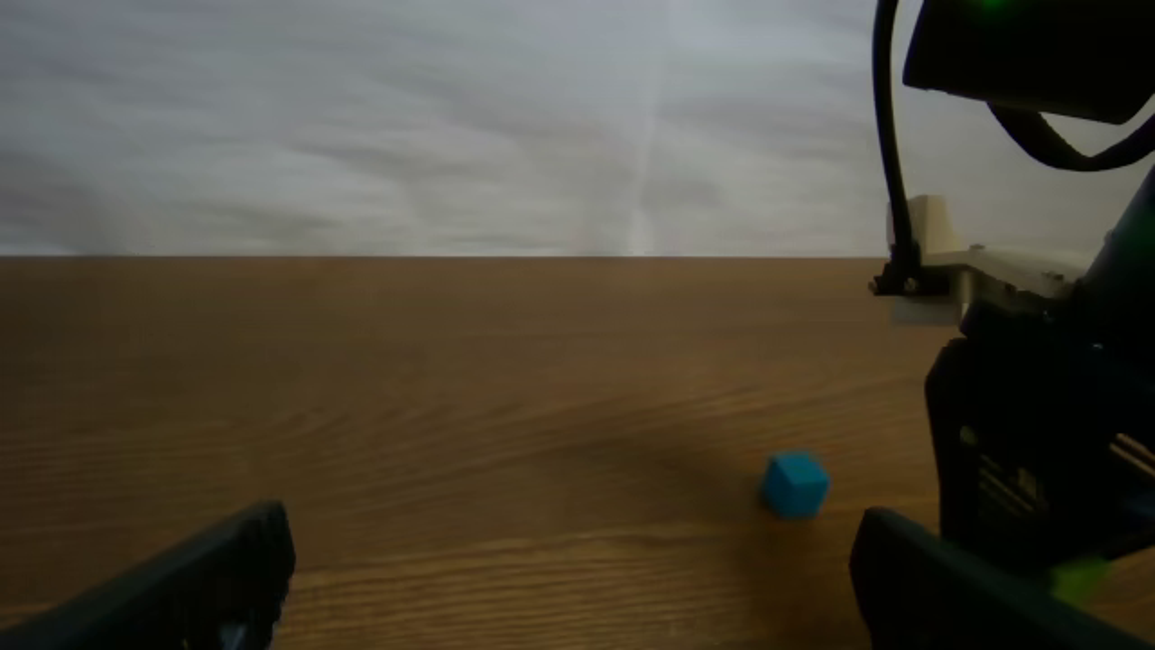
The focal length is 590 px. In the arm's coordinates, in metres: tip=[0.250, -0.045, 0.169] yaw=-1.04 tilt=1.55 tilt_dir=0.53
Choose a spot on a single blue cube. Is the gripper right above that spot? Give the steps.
Single blue cube: pixel (794, 484)
Going straight down, the gripper lands: below the image
Gap right in the image ≈ 0.138 m
Gap up in the image ≈ 0.199 m
Image right, in the arm's axes = (cos(yaw), sin(yaw)) = (cos(-1.04), sin(-1.04)) = (0.506, -0.862)
Image up, in the arm's axes = (-sin(yaw), cos(yaw)) = (0.862, 0.506)
Move = gap right × image right + gap up × image up = 0.138 × (0.506, -0.862) + 0.199 × (0.862, 0.506) = (0.241, -0.018) m
Goal = tip + move = (0.250, -0.045) + (0.241, -0.018) = (0.491, -0.063) m
Distance to move = √(0.241² + (-0.018)²) = 0.242 m
Lined up (within 0.02 m)? 0.242 ≥ 0.02, so no
